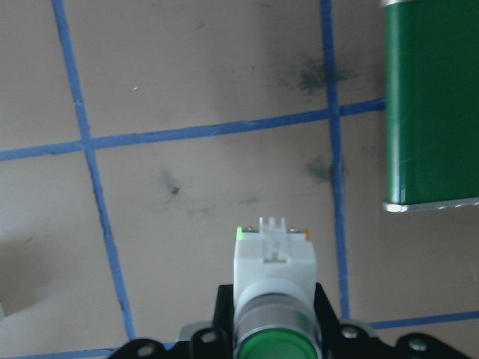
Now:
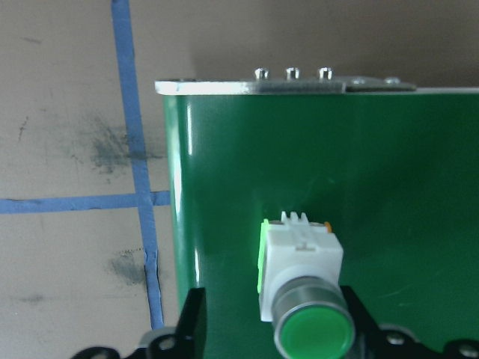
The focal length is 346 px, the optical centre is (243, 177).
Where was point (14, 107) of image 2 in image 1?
[249, 52]
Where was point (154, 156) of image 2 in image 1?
[341, 78]
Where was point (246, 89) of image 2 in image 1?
out of view
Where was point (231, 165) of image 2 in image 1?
[434, 48]
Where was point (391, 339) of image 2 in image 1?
on the gripper
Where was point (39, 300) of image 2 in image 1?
[253, 201]
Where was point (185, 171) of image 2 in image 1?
[405, 55]
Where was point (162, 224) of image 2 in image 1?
[346, 131]
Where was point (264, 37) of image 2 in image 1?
out of view
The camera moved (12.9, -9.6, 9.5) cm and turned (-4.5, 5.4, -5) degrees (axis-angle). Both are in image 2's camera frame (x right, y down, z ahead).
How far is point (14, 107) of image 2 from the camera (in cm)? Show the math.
Match in image 1: (249, 52)
Lens distortion: small
With the camera's turn undone = (249, 52) rotated by (4.5, -5.4, 5) degrees = (229, 20)
Disparity in x = 229 − 14 = 215 px
Pixels from centre = 229 − 243 = -14 px
Depth = (focal length × move right − pixels from centre × move ahead) ÷ disparity = (346 × 12.9 − (-14) × 9.5) ÷ 215 = (4463.4 − (-133)) ÷ 215 = 4596.4 ÷ 215 = 21.4 cm
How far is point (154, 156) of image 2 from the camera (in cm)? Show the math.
Match in image 1: (341, 78)
Lens distortion: small
With the camera's turn undone = (341, 78) rotated by (4.5, -5.4, 5) degrees = (318, 58)
Disparity in x = 318 − 154 = 164 px
Pixels from centre = 318 − 243 = 75 px
Depth = (focal length × move right − pixels from centre × move ahead) ÷ disparity = (346 × 12.9 − 75 × 9.5) ÷ 164 = (4463.4 − 712.5) ÷ 164 = 3750.9 ÷ 164 = 22.9 cm
